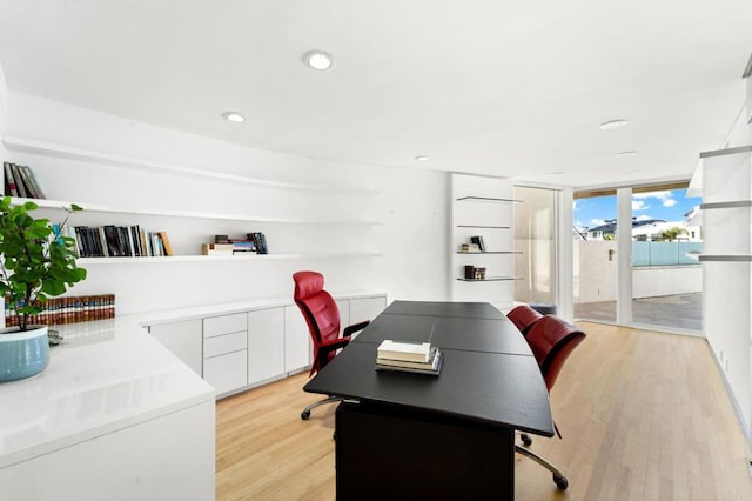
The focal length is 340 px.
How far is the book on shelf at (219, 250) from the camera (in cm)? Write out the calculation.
Edge pixels: (202, 249), (234, 249)
Physical size ≈ 31.4 cm
Size in the image = 234 - 202 = 32 px
Depth = focal length · physical size / size in the image = 340 · 31.4 / 32 = 333.6 cm
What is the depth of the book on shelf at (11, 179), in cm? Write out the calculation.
Edge pixels: (10, 163), (11, 196)
Physical size ≈ 22.8 cm
Size in the image = √((11 - 10)² + (196 - 163)²) = 33 px
Depth = focal length · physical size / size in the image = 340 · 22.8 / 33 = 234.9 cm
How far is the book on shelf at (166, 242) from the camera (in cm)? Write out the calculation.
Edge pixels: (160, 231), (170, 256)
Physical size ≈ 23.9 cm
Size in the image = √((170 - 160)² + (256 - 231)²) = 27 px
Depth = focal length · physical size / size in the image = 340 · 23.9 / 27 = 301.0 cm
